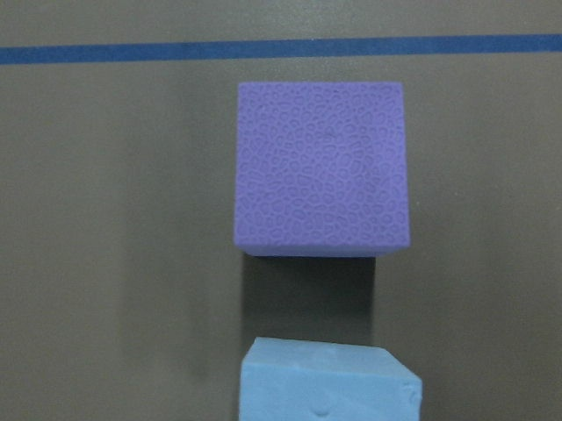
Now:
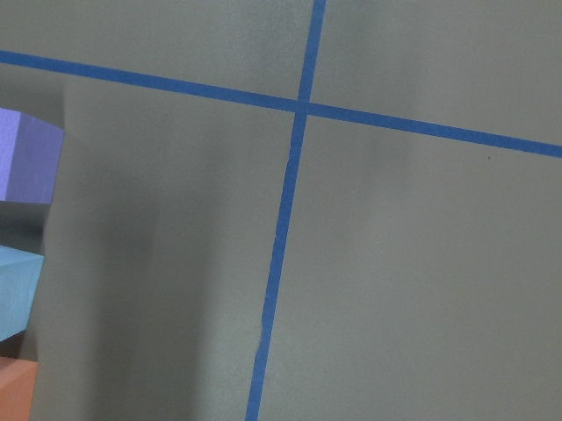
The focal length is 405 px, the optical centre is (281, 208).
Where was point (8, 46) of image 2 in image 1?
[265, 33]
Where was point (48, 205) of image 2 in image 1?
[372, 260]
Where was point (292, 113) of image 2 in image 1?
out of view
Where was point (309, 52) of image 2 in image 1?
out of view
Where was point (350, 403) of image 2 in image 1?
out of view
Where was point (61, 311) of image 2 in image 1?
out of view
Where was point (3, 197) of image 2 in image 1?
[404, 240]
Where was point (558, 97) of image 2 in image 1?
out of view
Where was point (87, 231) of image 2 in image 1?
[444, 293]
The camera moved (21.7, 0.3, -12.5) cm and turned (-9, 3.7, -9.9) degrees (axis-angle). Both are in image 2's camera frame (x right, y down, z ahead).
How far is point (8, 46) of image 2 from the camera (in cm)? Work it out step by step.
Match in image 1: (265, 33)
Lens distortion: small
With the camera's turn undone = (265, 33) rotated by (9, -3.7, 9.9) degrees = (275, -51)
Shift in x = 275 - 8 = 267 px
Pixels from centre = 275 - 281 = -6 px
Depth = (focal length * move right - pixels from centre * move ahead) / shift = (405 * 21.7 - (-6) * (-12.5)) / 267 = (8788.5 - 75) / 267 = 8713.5 / 267 = 32.6 cm
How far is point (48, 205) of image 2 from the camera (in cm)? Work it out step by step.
Match in image 1: (372, 260)
Lens distortion: small
With the camera's turn undone = (372, 260) rotated by (9, -3.7, 9.9) degrees = (340, 208)
Shift in x = 340 - 48 = 292 px
Pixels from centre = 340 - 281 = 59 px
Depth = (focal length * move right - pixels from centre * move ahead) / shift = (405 * 21.7 - 59 * (-12.5)) / 292 = (8788.5 - (-737.5)) / 292 = 9526 / 292 = 32.6 cm
